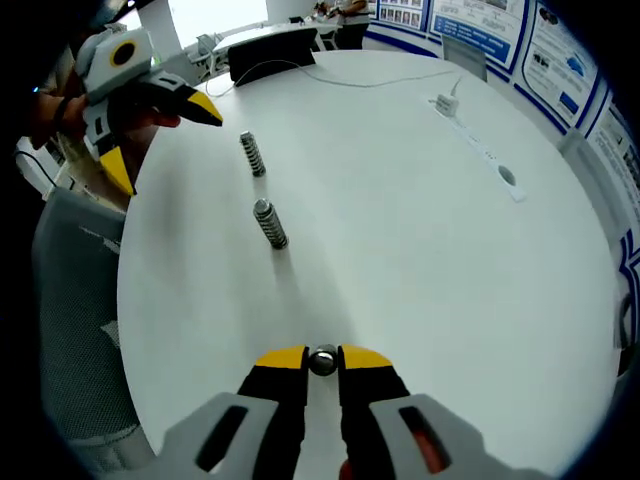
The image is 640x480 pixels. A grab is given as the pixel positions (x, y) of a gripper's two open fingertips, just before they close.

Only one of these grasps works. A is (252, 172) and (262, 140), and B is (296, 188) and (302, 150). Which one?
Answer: A

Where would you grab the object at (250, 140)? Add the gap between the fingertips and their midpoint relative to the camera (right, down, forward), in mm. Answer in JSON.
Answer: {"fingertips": [[229, 159], [280, 153]], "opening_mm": 61, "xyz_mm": [-76, -99, 203]}

